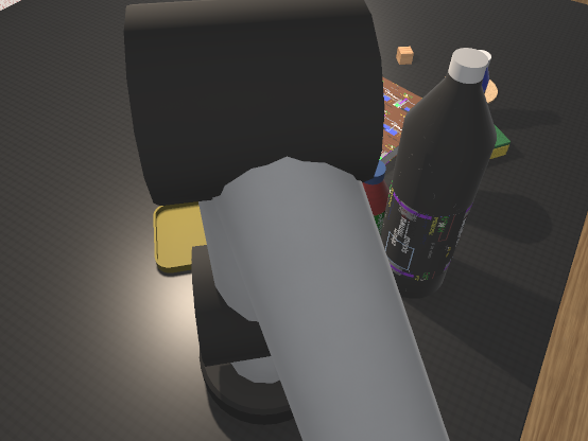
Report the depth value at the bottle @ column 437, row 175. Report lengths in cm. Format: JSON
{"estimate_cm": 48.9}
In terms of distance to the camera, which is greater: the spot at column 86, row 193 or the spot at column 234, row 153? Format: JSON
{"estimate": "spot at column 86, row 193"}
closer one? the spot at column 364, row 67 / the spot at column 36, row 345
Format: JSON
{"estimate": "spot at column 364, row 67"}
